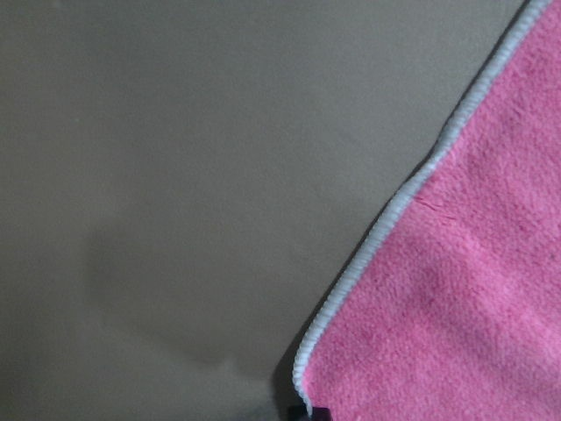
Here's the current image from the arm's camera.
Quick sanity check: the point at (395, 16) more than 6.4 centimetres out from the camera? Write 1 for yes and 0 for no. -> 1
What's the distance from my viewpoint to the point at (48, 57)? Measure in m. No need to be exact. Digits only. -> 0.16
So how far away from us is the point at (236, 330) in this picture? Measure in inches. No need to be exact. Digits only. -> 6
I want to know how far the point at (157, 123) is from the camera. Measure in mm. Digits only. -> 158
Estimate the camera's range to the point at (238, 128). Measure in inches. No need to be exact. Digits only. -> 6
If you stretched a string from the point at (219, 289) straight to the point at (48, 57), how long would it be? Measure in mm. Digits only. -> 111
